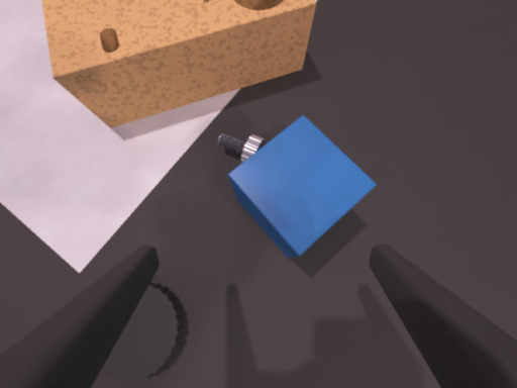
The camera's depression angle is 74 degrees.
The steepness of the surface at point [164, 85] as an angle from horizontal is 90 degrees.
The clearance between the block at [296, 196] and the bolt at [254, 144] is 9 mm.
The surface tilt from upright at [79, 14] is 90 degrees.
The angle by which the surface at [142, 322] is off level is 0 degrees.
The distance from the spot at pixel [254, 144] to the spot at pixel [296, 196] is 61 mm.
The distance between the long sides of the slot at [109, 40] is 11 mm.
